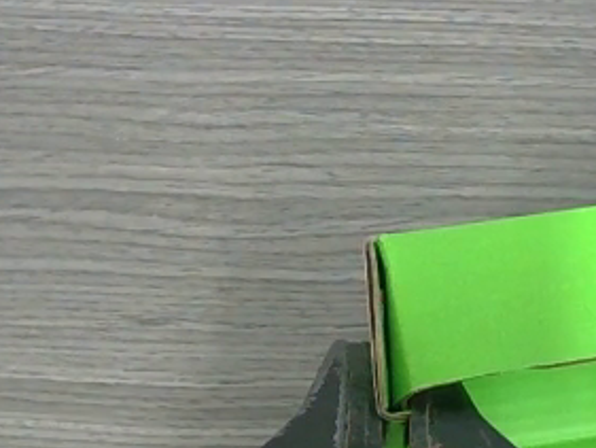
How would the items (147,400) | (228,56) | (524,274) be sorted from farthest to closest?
(228,56) → (147,400) → (524,274)

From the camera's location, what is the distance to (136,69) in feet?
0.706

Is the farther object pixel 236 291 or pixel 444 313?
pixel 236 291

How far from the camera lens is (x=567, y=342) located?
10.4 centimetres

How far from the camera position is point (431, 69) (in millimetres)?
207

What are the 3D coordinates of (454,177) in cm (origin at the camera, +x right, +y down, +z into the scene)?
(3.8, -1.1, 19.8)

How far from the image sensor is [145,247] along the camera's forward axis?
7.90 inches

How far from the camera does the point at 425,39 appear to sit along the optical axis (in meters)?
0.210

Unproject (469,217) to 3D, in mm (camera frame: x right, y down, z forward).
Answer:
(41, -2, 195)

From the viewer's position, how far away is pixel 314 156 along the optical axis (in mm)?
203

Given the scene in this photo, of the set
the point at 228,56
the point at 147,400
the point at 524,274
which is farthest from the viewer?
the point at 228,56

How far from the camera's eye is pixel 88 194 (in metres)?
0.206

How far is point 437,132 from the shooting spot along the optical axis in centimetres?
20.2

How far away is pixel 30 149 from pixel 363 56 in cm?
8.4

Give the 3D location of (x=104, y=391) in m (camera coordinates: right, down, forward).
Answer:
(-0.042, 0.038, 0.191)

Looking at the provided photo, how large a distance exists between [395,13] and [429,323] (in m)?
0.124

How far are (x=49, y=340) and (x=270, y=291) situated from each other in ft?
0.166

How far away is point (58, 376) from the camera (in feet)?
0.634

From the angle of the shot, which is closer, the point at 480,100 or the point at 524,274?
the point at 524,274

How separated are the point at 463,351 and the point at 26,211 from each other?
0.132m

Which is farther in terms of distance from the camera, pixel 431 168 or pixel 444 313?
pixel 431 168

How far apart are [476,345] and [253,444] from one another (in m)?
0.090

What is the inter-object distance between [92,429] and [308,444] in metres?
0.103
